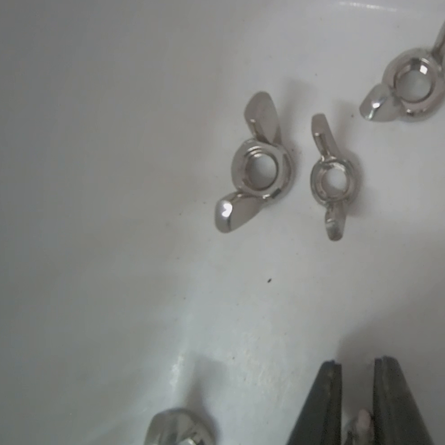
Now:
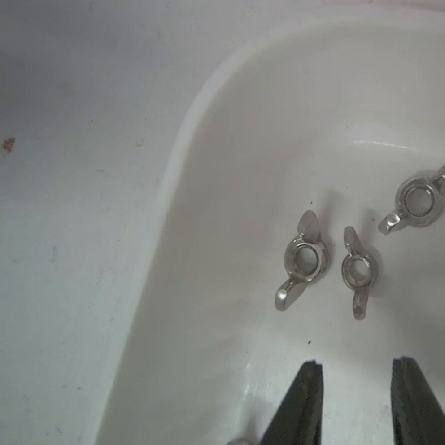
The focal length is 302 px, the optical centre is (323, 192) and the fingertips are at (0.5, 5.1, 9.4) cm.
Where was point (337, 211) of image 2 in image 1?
[302, 107]
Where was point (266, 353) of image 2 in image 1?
[211, 298]
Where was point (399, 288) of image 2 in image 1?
[388, 201]
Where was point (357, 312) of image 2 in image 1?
[332, 233]
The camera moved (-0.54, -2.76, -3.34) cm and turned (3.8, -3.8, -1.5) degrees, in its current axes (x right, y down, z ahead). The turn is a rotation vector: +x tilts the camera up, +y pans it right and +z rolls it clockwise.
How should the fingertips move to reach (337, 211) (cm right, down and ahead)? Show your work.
In image 1: (302, 107)
Lens distortion: small
Without the rotation = (302, 107) rotated by (-3.8, 3.8, 1.5) degrees = (324, 128)
Parallax in y = 128 - 211 = -83 px
Pixels from centre = 128 - 192 = -64 px
Depth = (focal length * move down - pixels from centre * move ahead) / parallax = (302 * (-2.76) - (-64) * (-3.34)) / (-83) = (-833.52 - 213.76) / (-83) = -1047.28 / (-83) = 12.6 cm
Right of the camera = (x - centre x) * depth / focal length = (337 - 323) * 12.6 / 302 = 0.6 cm
Down from the camera = (y - centre y) * depth / focal length = (211 - 192) * 12.6 / 302 = 0.8 cm
Offset = (right, down, depth) - fingertips = (0.6, 0.8, 12.6) - (0.5, 5.1, 9.4) = (0.1, -4.3, 3.2) cm
Between the fingers? no
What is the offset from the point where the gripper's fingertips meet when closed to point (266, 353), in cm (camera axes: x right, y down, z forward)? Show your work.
In image 1: (211, 298)
Lens distortion: small
Without the rotation = (211, 298) rotated by (-3.8, 3.8, 1.5) degrees = (228, 316)
Parallax in x = 228 - 266 = -38 px
Pixels from centre = 228 - 323 = -95 px
Depth = (focal length * move right - pixels from centre * move ahead) / parallax = (302 * (-0.54) - (-95) * (-3.34)) / (-38) = (-163.08 - 317.3) / (-38) = -480.38 / (-38) = 12.6 cm
Right of the camera ≈ -2.4 cm
Down from the camera ≈ 6.3 cm
Offset = (right, down, depth) - fingertips = (-2.4, 6.3, 12.6) - (0.5, 5.1, 9.4) = (-2.9, 1.2, 3.2) cm
Between the fingers? no
